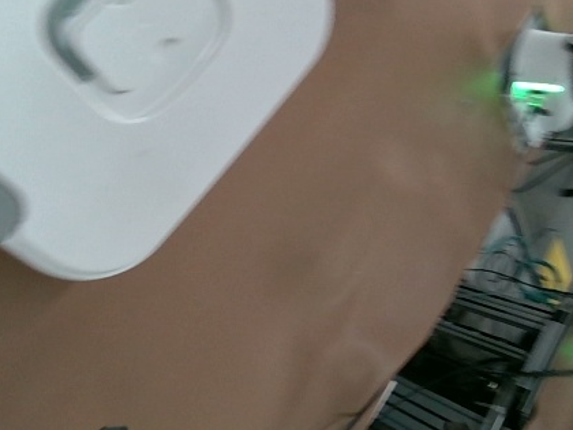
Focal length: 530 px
From the viewpoint of this photo, the surface at [422, 269] is 0.904 meters away.
From the lens, the surface at [124, 43] is about 0.364 meters away.
Comparing how far the surface at [126, 425] and the surface at [352, 373] are from the camera, the nearer is the surface at [126, 425].
From the viewpoint of this photo, the surface at [495, 138] is 0.995 meters away.
Between the surface at [131, 262] and the surface at [153, 260], the one closer to the camera is the surface at [131, 262].
The estimated distance from the surface at [495, 138] to the surface at [352, 373] is 0.526 meters.
